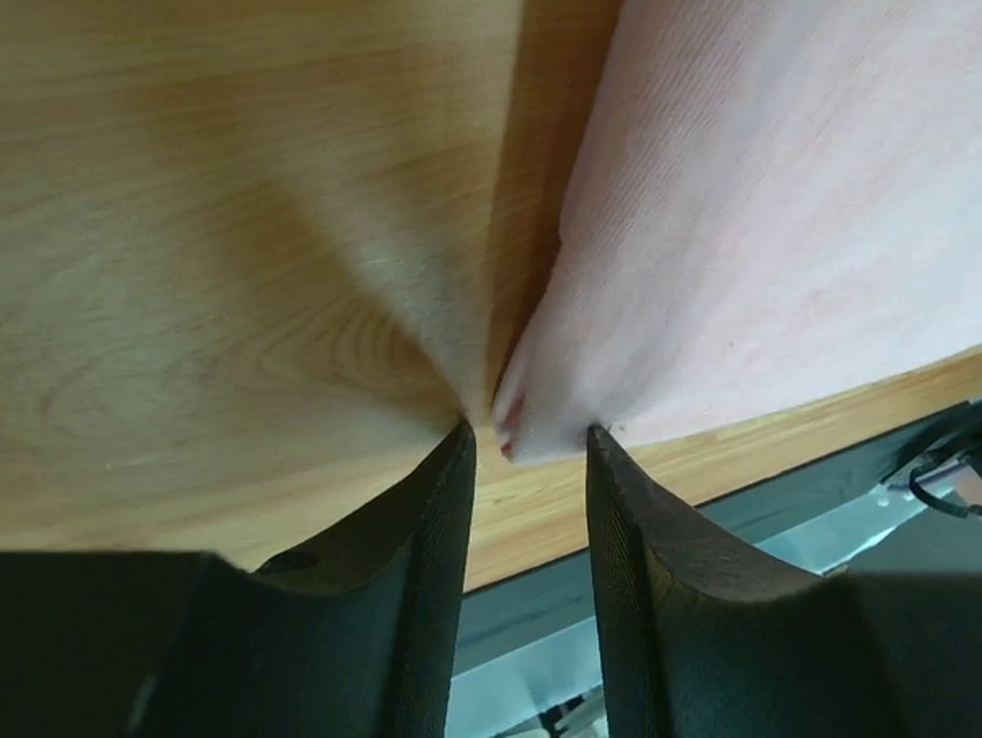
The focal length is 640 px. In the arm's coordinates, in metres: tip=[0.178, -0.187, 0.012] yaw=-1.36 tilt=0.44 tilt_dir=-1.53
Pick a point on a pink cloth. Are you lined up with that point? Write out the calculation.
Pink cloth: at (777, 133)
Going straight down, the gripper lands at: (528, 438)
Gap right in the image ≈ 0.036 m
Gap up in the image ≈ 0.077 m
Image right, in the arm's axes = (cos(yaw), sin(yaw)) = (cos(-1.36), sin(-1.36)) = (0.209, -0.978)
Image up, in the arm's axes = (-sin(yaw), cos(yaw)) = (0.978, 0.209)
Move = gap right * image right + gap up * image up = 0.036 * (0.209, -0.978) + 0.077 * (0.978, 0.209) = (0.083, -0.019) m
Target = tip + move = (0.178, -0.187) + (0.083, -0.019) = (0.261, -0.206) m
Distance to move = sqrt(0.083^2 + (-0.019)^2) = 0.085 m
Lined up (within 0.02 m)? 0.085 >= 0.02, so no
